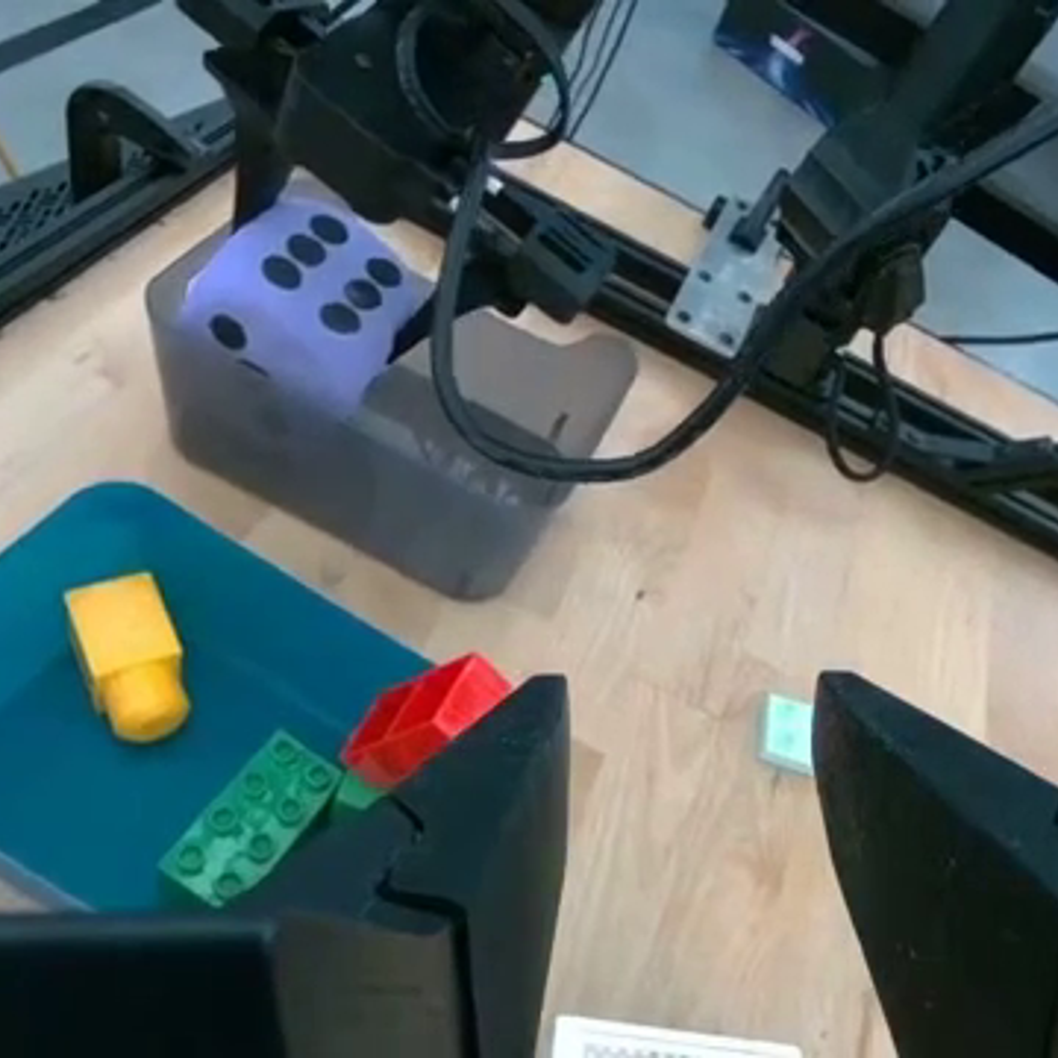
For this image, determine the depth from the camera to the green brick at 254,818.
The green brick at 254,818 has a depth from the camera of 13.2in.
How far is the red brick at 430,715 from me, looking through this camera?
The red brick at 430,715 is at a depth of 12.0in.
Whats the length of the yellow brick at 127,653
The overall length of the yellow brick at 127,653 works out to 2.5in.
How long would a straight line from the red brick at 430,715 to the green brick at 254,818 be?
Taking depth into account, the red brick at 430,715 and the green brick at 254,818 are 3.3in apart.
